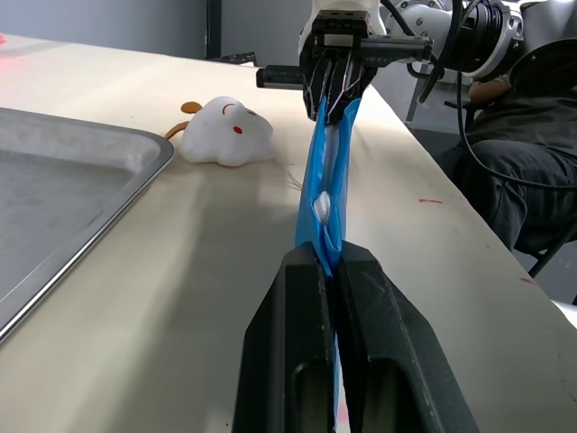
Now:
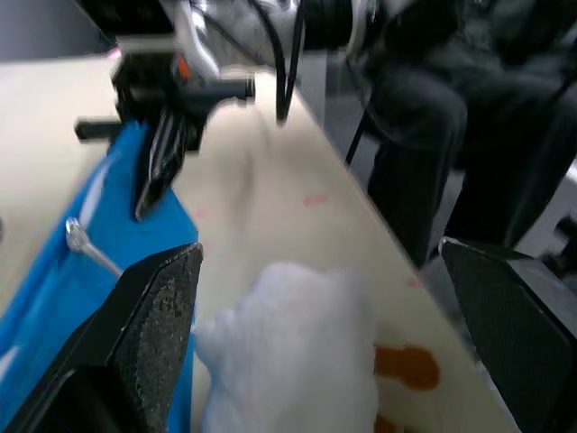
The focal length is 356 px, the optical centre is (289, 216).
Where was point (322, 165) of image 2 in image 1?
[431, 179]
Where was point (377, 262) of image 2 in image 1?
[490, 258]
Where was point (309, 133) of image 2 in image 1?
[417, 154]
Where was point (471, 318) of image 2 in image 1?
on the gripper
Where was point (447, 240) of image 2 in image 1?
on the gripper
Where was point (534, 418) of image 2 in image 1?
on the gripper
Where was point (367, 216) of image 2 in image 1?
[477, 223]
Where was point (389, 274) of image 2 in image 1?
[502, 269]
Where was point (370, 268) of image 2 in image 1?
[484, 261]
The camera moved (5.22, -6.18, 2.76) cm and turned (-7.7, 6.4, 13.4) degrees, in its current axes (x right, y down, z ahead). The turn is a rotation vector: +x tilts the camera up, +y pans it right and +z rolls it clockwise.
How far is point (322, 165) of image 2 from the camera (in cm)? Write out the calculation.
Same point in image 1: (431, 179)
Lens distortion: small
Corrected for the turn = (431, 179) rotated by (7.7, -6.4, -13.4) degrees = (373, 105)
Disparity in y = 105 - 165 = -60 px
Pixels from centre = 105 - 216 = -111 px
Depth = (focal length * move down - pixels from centre * move ahead) / disparity = (356 * (-6.18) - (-111) * 2.76) / (-60) = (-2200.08 - (-306.36)) / (-60) = -1893.72 / (-60) = 31.6 cm
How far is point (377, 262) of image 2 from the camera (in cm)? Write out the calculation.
Same point in image 1: (490, 258)
Lens distortion: small
Corrected for the turn = (490, 258) rotated by (7.7, -6.4, -13.4) degrees = (440, 169)
Disparity in y = 169 - 262 = -93 px
Pixels from centre = 169 - 216 = -47 px
Depth = (focal length * move down - pixels from centre * move ahead) / disparity = (356 * (-6.18) - (-47) * 2.76) / (-93) = (-2200.08 - (-129.72)) / (-93) = -2070.36 / (-93) = 22.3 cm
